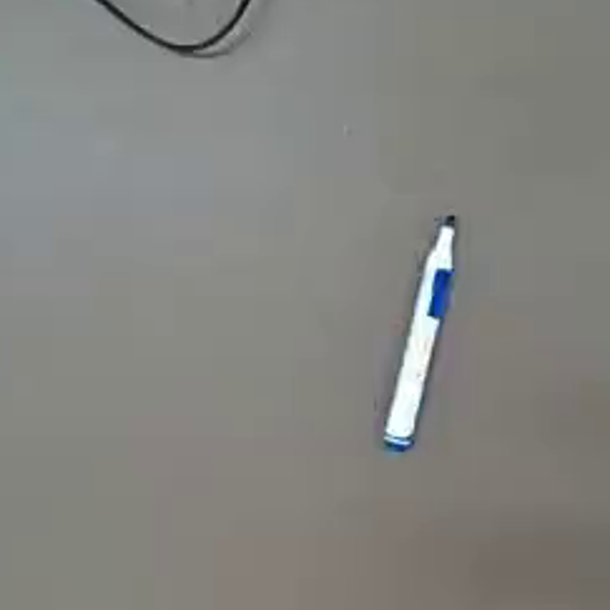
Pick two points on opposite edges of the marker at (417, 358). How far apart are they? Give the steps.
Physical size ~ 13.8 cm
Opposite edges: (395, 450), (452, 216)
Apparent size = sqrt((452 - 395)**2 + (450 - 216)**2) = 241 px
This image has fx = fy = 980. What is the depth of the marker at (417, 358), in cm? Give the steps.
Distance from the camera = focal length * physical size / apparent size = 980 * 13.8 / 241 = 56.1 cm
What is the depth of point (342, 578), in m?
0.592
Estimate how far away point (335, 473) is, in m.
0.582
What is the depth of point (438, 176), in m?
0.551
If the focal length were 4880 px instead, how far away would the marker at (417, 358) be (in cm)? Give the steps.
Distance from the camera = focal length * physical size / apparent size = 4880 * 13.8 / 241 = 279.4 cm
